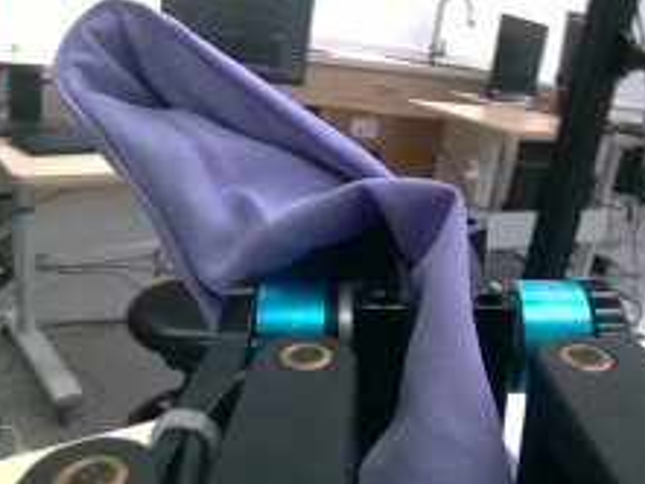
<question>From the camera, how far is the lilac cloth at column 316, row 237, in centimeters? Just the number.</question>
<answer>10</answer>
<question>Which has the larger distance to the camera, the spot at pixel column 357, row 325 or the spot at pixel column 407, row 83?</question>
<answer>spot at pixel column 407, row 83</answer>
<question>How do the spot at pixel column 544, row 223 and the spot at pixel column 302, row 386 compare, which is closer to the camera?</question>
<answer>spot at pixel column 302, row 386</answer>
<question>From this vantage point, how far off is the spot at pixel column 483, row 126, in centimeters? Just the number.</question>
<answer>228</answer>
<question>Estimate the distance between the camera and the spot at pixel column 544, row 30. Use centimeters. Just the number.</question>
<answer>324</answer>
